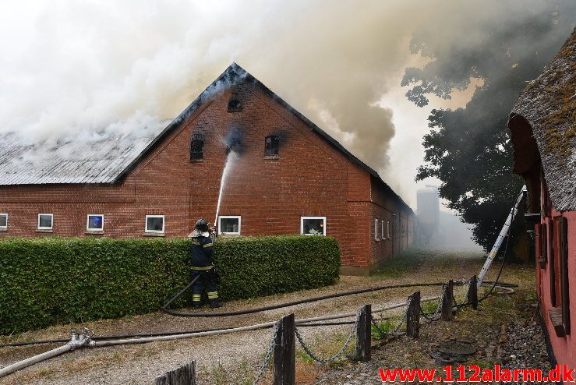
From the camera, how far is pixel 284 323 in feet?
17.3

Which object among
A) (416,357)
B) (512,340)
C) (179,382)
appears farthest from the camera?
(512,340)

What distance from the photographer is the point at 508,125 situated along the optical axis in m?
7.50

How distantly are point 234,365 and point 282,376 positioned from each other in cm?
161

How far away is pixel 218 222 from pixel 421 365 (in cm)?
1347

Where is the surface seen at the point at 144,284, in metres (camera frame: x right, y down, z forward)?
(-3.12, 1.99, 10.23)

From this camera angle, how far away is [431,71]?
23891 millimetres

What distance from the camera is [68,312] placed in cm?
909

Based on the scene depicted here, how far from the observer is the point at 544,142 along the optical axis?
16.9 ft

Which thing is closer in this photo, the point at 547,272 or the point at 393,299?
the point at 547,272

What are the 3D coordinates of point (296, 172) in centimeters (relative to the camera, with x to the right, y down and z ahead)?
(33, -76, 1798)

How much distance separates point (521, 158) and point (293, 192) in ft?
33.6

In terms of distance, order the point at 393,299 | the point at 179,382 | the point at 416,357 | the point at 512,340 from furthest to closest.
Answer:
the point at 393,299 > the point at 512,340 > the point at 416,357 > the point at 179,382

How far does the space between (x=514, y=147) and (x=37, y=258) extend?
29.3ft

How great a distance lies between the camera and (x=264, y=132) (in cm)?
1842

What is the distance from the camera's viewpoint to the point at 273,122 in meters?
18.3

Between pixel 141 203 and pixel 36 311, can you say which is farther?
pixel 141 203

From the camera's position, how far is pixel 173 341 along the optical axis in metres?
8.15

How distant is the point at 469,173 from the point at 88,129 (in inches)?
760

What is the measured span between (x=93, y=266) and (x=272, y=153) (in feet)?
32.6

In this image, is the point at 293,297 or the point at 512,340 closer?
the point at 512,340

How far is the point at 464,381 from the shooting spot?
5.69 meters

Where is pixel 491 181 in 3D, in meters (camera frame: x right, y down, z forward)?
(8.94, -0.46, 20.66)
